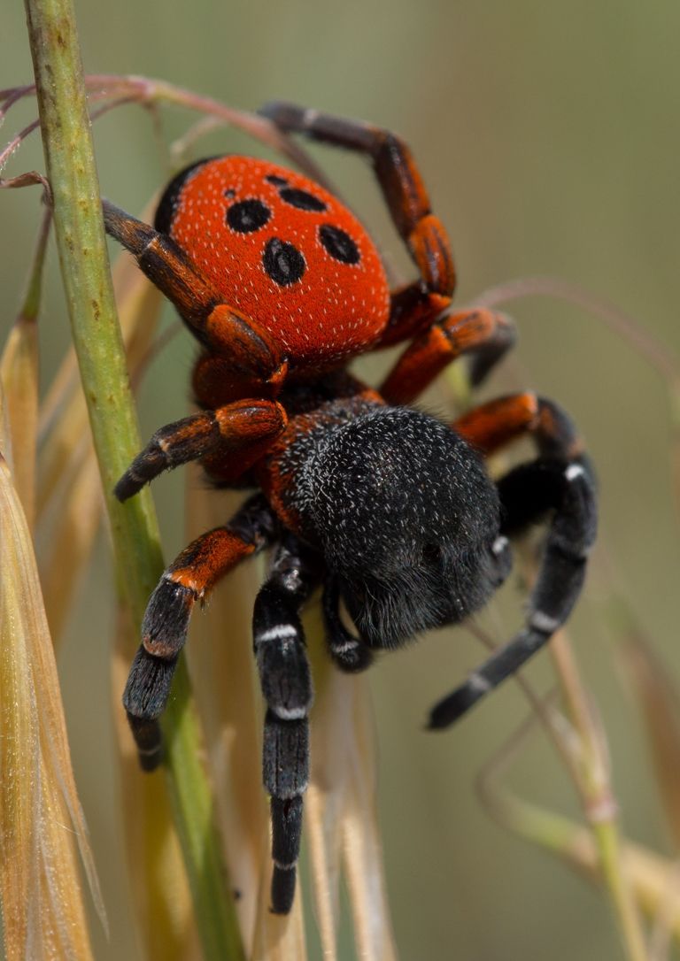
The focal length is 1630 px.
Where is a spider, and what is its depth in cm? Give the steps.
Pixel: (341, 443)
Endpoints: (282, 103), (289, 910)
Size in the image = sqrt((289 - 282)^2 + (910 - 103)^2) = 807 px
True size ≈ 1.9 cm
Distance = focal length * true size / size in the image = 1630 * 1.9 / 807 = 3.8 cm
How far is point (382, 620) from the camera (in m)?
0.04
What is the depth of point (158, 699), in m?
0.03
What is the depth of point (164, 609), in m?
0.03
